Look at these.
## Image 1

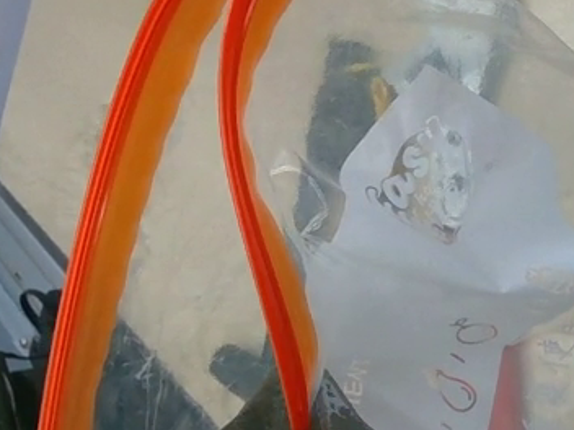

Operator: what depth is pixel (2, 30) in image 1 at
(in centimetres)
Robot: 63.3
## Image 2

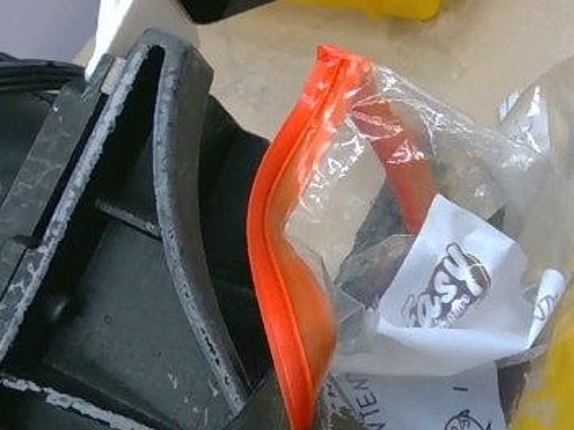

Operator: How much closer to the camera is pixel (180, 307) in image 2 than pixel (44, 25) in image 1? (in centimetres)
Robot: 44.0
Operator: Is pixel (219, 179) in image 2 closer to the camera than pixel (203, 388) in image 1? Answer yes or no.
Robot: Yes.
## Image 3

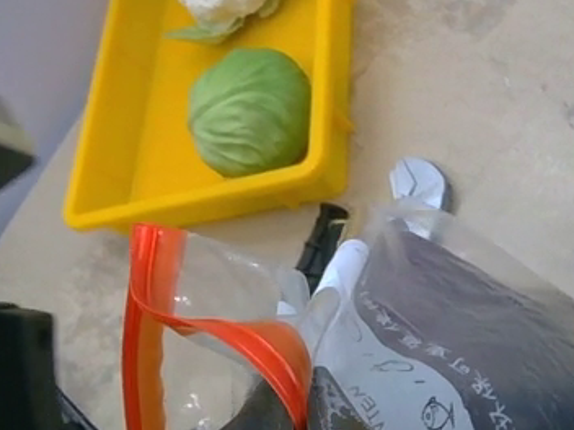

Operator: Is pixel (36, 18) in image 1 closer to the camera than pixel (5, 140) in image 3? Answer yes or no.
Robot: No.
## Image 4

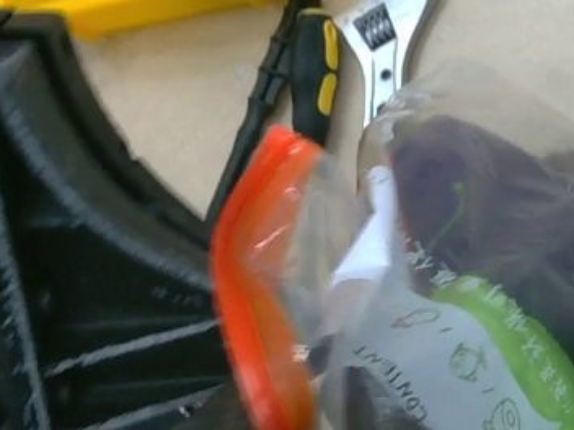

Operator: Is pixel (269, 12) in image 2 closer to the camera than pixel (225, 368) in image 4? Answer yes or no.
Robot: No.
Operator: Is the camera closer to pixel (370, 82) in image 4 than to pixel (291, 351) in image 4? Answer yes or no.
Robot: No.
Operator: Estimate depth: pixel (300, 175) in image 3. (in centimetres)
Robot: 47.1
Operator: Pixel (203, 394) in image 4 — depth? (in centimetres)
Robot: 19.8
